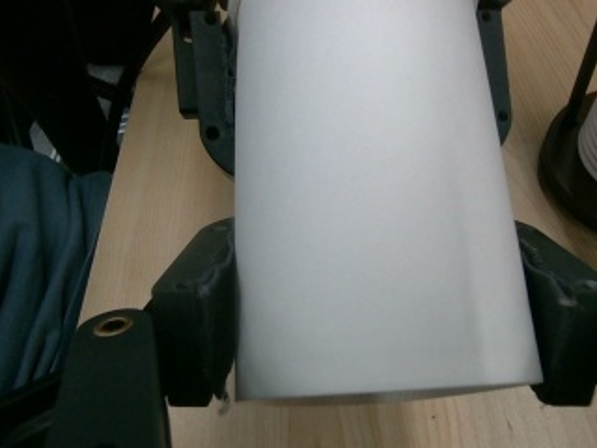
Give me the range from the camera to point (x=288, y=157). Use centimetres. 6.6 cm
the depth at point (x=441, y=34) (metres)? 0.071 m
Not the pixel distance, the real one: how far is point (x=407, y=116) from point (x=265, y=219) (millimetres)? 28 mm
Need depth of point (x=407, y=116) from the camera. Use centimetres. 6.4 cm
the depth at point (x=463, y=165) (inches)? 2.5 in
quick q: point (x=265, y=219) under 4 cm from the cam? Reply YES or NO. NO
